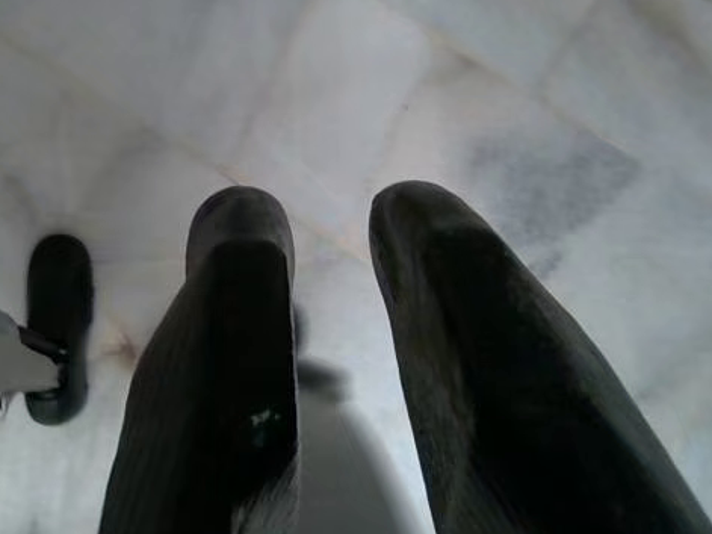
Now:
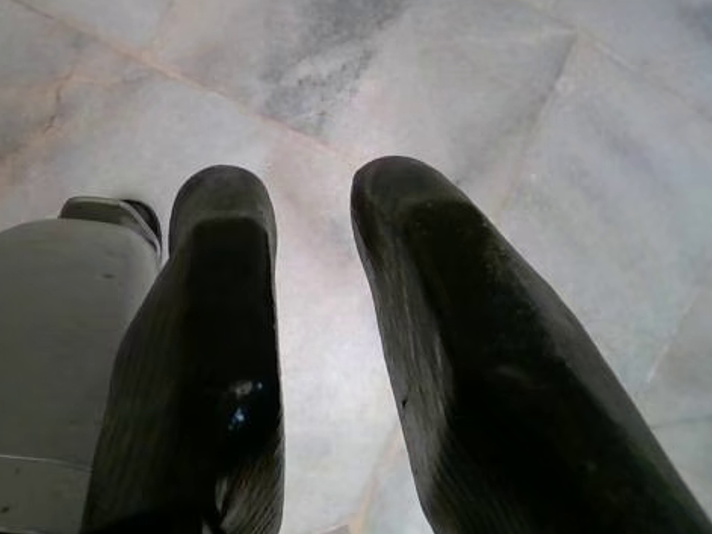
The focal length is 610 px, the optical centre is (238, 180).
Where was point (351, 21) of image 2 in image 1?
[543, 222]
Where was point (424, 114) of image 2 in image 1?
[611, 322]
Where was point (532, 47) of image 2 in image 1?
out of view
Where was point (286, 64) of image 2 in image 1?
hidden
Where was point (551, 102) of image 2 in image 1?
out of view
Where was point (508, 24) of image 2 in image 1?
[709, 238]
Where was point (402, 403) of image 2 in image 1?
on the gripper
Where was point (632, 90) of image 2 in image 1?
out of view
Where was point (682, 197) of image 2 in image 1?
out of view
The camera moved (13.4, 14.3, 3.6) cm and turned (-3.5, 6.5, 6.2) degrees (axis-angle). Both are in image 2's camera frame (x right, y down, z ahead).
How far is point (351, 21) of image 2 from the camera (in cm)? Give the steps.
Match in image 1: (543, 222)
Lens distortion: small
Corrected for the turn = (543, 222) rotated by (3.5, -6.5, -6.2) degrees = (461, 156)
Parallax in y = 156 - 21 = 135 px
Pixels from centre = 156 - 180 = -24 px
Depth = (focal length * move down - pixels from centre * move ahead) / parallax = (610 * 14.3 - (-24) * 3.6) / 135 = (8723 - (-86.4)) / 135 = 8809.4 / 135 = 65.3 cm
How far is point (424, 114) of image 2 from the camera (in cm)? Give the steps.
Match in image 1: (611, 322)
Lens distortion: small
Corrected for the turn = (611, 322) rotated by (3.5, -6.5, -6.2) degrees = (529, 242)
Parallax in y = 242 - 114 = 128 px
Pixels from centre = 242 - 180 = 62 px
Depth = (focal length * move down - pixels from centre * move ahead) / parallax = (610 * 14.3 - 62 * 3.6) / 128 = (8723 - 223.2) / 128 = 8499.8 / 128 = 66.4 cm
